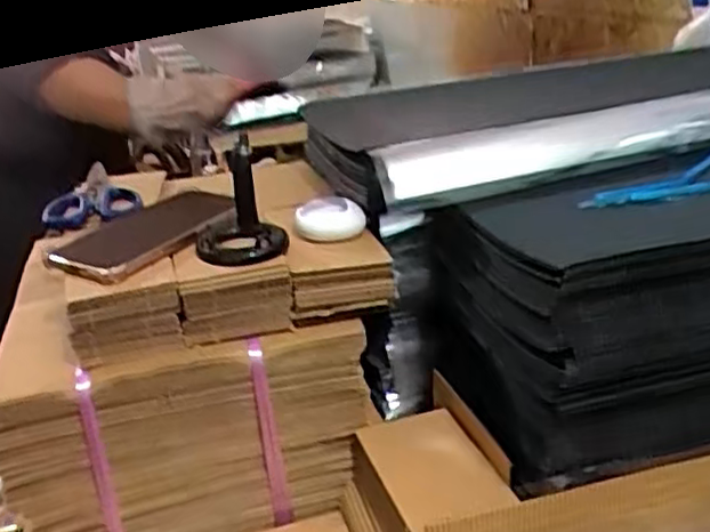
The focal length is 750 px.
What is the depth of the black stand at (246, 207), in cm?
55.2
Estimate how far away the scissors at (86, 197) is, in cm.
67.9
